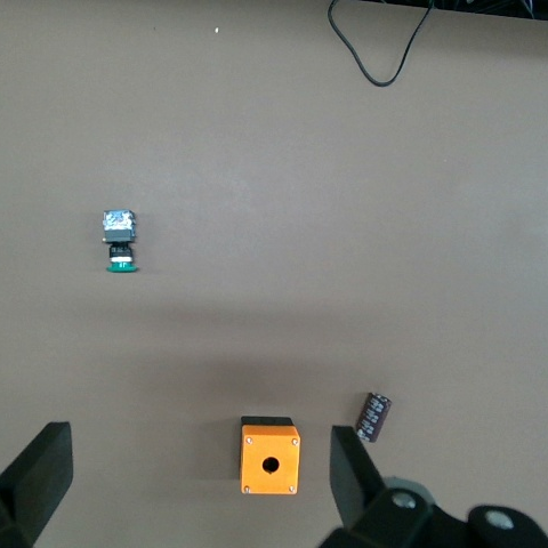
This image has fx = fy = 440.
What's the minimum gripper opening that fits around the orange box at <271, 438>?
Answer:
75mm
Give me the range from the camera to the orange box at <271, 438>.
Answer:
561mm
